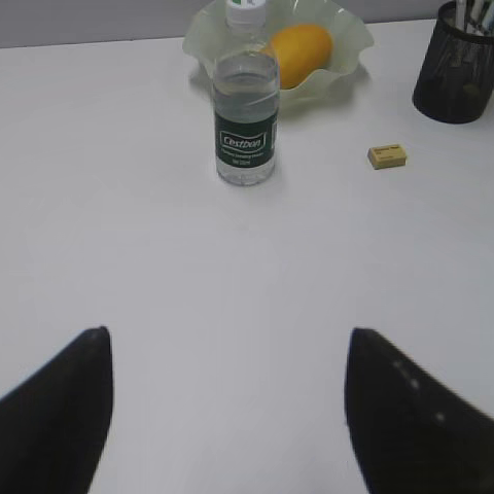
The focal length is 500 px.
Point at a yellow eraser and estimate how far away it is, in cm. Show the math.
Pixel: (386, 156)
Opposite edges: (369, 159), (405, 154)
Span in pixels = sqrt((405 - 369)**2 + (159 - 154)**2) = 36 px
Physical span ~ 3.4 cm
Depth = focal length * physical span / span in pixels = 500 * 3.4 / 36 = 47.2 cm
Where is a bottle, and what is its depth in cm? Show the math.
Pixel: (247, 81)
Opposite edges: (212, 92), (279, 92)
Span in pixels = 279 - 212 = 67 px
Physical span ~ 5.6 cm
Depth = focal length * physical span / span in pixels = 500 * 5.6 / 67 = 41.8 cm
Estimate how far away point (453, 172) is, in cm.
49.5
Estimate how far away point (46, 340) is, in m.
0.375
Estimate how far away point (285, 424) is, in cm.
32.7
